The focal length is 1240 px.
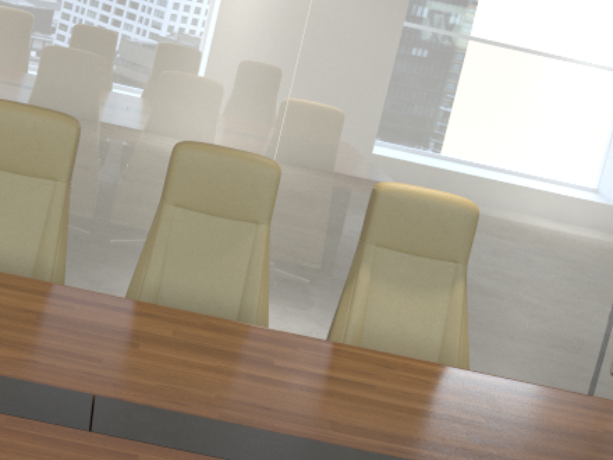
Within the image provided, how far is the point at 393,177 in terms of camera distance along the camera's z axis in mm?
6658

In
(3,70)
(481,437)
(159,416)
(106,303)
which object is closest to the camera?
(159,416)

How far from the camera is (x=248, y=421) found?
334 centimetres

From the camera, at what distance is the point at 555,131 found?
672 cm

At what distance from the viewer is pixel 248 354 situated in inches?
155

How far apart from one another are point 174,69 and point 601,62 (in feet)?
7.36

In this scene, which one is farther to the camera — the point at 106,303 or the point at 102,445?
the point at 106,303

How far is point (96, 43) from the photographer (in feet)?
20.7

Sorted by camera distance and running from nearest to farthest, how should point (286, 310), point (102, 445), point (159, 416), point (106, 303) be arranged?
point (102, 445) → point (159, 416) → point (106, 303) → point (286, 310)

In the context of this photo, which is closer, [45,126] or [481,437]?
[481,437]

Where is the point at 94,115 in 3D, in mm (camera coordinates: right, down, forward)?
(-1110, -599, 6381)

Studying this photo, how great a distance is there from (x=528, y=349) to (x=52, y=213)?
3.24m

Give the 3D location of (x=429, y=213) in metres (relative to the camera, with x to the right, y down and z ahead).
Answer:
(0.48, -0.07, 4.94)

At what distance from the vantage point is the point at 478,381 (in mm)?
4328

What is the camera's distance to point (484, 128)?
21.9 ft

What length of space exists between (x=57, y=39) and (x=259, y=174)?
2033 mm

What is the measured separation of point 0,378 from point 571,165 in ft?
14.0

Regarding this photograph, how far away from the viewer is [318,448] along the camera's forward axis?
3278 millimetres

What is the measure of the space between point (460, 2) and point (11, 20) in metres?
2.34

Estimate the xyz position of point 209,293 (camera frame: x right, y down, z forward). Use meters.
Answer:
(-0.37, 0.24, 4.74)

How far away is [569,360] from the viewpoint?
6.99 metres

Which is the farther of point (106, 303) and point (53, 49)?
point (53, 49)

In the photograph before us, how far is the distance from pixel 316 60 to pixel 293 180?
0.65 m
